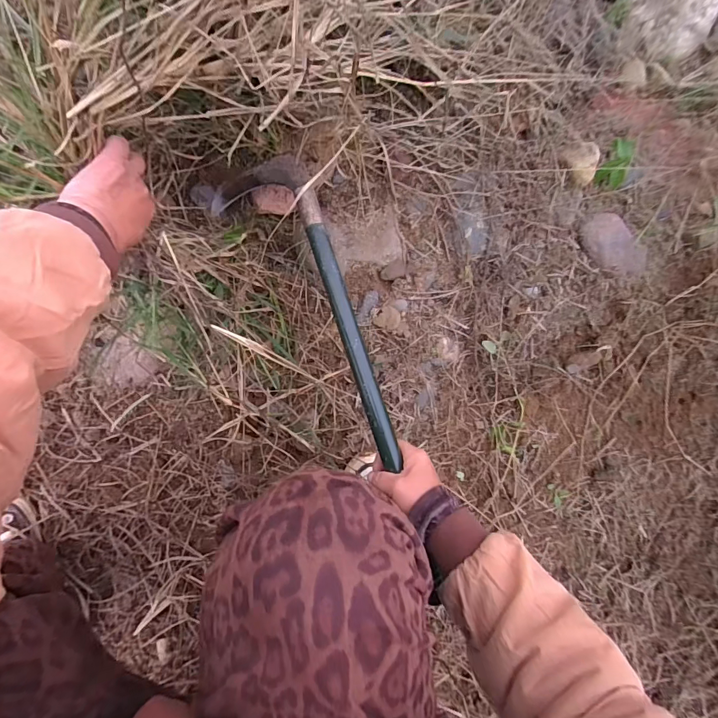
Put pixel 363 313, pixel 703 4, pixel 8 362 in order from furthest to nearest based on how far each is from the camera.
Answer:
1. pixel 703 4
2. pixel 363 313
3. pixel 8 362

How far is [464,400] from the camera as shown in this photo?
62.9 cm

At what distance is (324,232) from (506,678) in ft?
1.515

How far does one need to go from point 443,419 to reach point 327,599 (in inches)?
17.59

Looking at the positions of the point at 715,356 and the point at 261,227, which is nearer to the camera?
the point at 261,227

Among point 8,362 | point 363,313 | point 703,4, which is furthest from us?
point 703,4

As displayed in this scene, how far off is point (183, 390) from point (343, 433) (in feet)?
0.785

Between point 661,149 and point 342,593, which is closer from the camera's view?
point 342,593

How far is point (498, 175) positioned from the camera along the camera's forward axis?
59.5 cm

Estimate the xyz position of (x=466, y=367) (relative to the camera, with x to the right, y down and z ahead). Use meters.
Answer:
(0.170, 0.013, 0.622)

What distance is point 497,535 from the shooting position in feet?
1.225

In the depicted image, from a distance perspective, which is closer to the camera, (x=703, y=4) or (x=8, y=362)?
(x=8, y=362)

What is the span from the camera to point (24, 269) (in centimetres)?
21.4

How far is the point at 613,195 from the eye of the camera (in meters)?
0.653

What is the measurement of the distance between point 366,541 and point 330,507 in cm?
2.8

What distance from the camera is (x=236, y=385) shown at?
0.559 metres

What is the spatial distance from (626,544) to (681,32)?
0.848 meters

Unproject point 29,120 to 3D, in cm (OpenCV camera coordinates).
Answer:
(-27.0, -19.5, 32.2)

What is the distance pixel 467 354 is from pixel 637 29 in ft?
1.923

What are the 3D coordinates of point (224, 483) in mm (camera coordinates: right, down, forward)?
(-191, 177, 557)

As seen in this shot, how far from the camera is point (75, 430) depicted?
540 mm

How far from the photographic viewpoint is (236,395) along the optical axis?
1.831ft

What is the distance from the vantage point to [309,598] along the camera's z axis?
20.0 centimetres
